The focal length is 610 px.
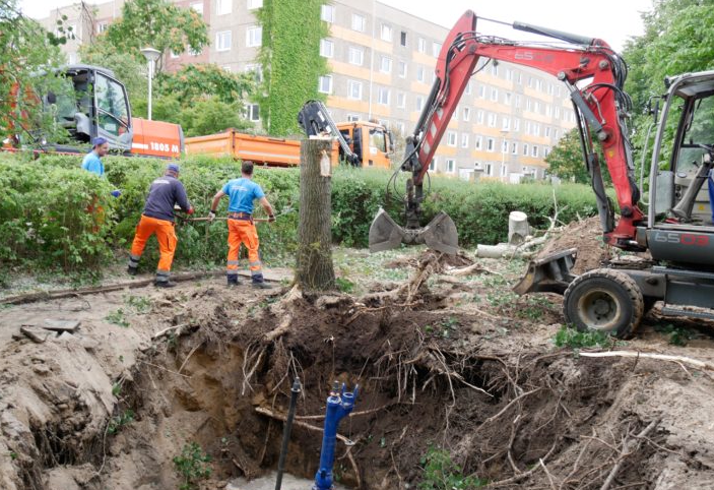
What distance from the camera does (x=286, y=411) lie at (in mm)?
7280

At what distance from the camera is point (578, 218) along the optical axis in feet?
45.9

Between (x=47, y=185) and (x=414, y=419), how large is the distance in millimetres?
5369

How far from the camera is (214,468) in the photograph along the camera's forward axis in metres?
6.94

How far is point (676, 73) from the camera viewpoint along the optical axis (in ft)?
45.1

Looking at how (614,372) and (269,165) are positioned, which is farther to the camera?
(269,165)

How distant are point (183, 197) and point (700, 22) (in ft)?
40.3

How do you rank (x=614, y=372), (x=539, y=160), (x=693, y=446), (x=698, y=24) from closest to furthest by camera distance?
(x=693, y=446)
(x=614, y=372)
(x=698, y=24)
(x=539, y=160)

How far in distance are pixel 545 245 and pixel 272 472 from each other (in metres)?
7.63

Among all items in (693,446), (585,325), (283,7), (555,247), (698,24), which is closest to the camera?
(693,446)

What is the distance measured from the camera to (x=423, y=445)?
20.9 feet

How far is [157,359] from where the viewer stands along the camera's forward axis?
672cm

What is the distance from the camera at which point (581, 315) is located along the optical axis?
700 centimetres

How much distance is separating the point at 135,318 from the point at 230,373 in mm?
1271

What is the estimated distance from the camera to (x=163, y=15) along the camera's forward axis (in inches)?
460

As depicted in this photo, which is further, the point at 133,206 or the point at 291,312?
the point at 133,206

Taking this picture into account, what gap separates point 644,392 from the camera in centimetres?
503

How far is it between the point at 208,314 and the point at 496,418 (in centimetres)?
362

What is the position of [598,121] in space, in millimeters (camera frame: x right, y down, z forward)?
(2959, -1510, 7393)

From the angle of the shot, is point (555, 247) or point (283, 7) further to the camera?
point (283, 7)

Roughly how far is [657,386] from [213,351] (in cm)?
472

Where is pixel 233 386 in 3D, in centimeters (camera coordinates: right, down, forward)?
(-149, 170, 728)

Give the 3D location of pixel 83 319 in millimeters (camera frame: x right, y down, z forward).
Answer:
(-2922, 798, 6492)
